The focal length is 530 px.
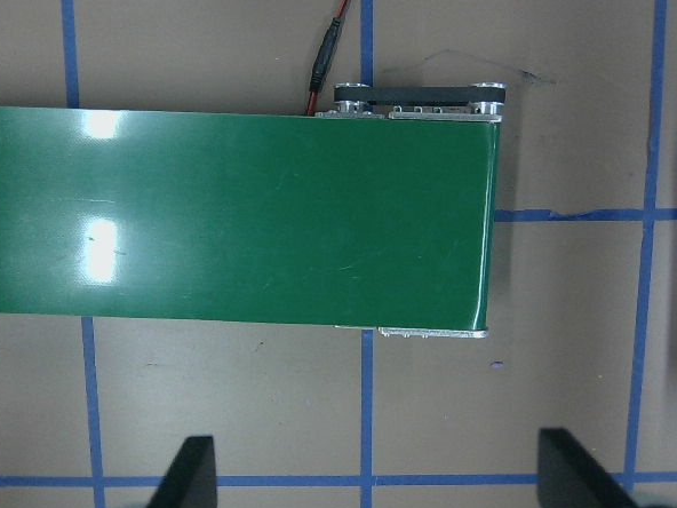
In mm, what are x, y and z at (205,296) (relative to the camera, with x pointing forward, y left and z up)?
(396, 100, -32)

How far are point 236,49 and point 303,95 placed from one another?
6.6 cm

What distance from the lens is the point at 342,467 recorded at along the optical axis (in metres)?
0.487

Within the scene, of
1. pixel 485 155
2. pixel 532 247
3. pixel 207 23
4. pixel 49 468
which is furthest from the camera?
pixel 49 468

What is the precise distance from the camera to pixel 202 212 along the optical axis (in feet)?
1.269

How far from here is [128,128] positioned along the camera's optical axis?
1.234ft

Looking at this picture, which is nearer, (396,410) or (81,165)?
(81,165)

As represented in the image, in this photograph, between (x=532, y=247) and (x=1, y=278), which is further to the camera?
(x=532, y=247)

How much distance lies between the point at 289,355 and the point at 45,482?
25.8 cm

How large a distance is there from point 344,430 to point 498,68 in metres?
0.341

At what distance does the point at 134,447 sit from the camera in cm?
48.3

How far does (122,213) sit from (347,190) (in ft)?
0.543

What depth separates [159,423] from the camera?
48.0 cm

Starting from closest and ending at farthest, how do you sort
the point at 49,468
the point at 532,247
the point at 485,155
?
the point at 485,155 → the point at 532,247 → the point at 49,468

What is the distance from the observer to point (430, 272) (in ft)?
1.286

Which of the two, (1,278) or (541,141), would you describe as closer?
(1,278)

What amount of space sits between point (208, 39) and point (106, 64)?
0.087 meters

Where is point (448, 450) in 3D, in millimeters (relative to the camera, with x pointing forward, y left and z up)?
(484, -100, -178)

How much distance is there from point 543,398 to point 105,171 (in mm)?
412

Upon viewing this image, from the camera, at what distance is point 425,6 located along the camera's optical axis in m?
0.426

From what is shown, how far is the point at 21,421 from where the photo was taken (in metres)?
0.479

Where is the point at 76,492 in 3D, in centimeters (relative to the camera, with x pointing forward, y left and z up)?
(49.0, 24.3, -22.1)

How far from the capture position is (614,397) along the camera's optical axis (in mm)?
477
